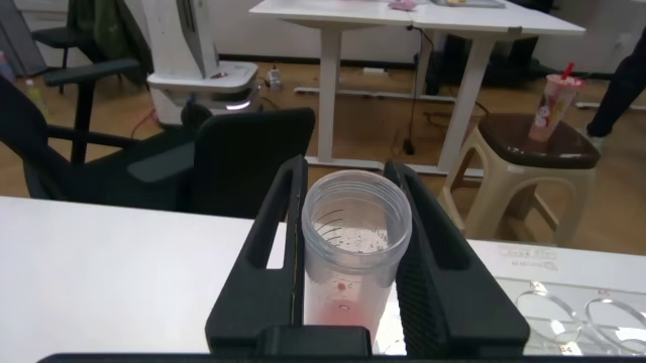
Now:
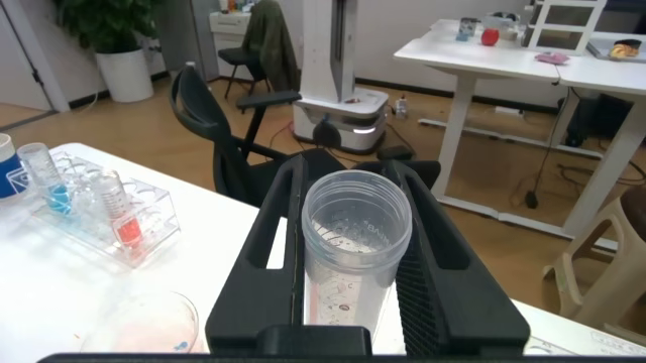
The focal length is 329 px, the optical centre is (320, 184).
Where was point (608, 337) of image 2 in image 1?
[514, 247]
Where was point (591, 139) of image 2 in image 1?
[445, 87]
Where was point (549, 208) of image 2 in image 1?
[424, 151]
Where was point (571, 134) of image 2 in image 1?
[429, 84]
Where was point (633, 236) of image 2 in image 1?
[494, 158]
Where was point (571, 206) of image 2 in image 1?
[441, 146]
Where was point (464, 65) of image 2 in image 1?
[324, 15]
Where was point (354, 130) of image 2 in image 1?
[227, 107]
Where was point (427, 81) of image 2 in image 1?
[295, 50]
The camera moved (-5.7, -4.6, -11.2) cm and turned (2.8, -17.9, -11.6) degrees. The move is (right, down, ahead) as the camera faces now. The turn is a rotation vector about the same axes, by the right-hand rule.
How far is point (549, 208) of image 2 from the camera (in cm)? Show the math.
In image 1: (424, 151)
Lens distortion: small
With the camera's turn undone = (424, 151) rotated by (-2.8, 17.9, 11.6) degrees = (557, 200)
Disparity in x = 557 - 549 = 8 px, too small to triangulate
Estimated depth ≈ 164.4 cm
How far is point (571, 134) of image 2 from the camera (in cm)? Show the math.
In image 1: (429, 84)
Lens distortion: small
With the camera's turn undone = (429, 84) rotated by (-2.8, 17.9, 11.6) degrees = (579, 124)
Disparity in y = 124 - 134 = -10 px
Pixels from centre = 124 - 184 = -60 px
Depth = (focal length · move down - pixels from centre · move ahead) / disparity = (329 · (-4.6) - (-60) · (-11.2)) / (-10) = (-1513.4 - 672) / (-10) = -2185.4 / (-10) = 218.5 cm
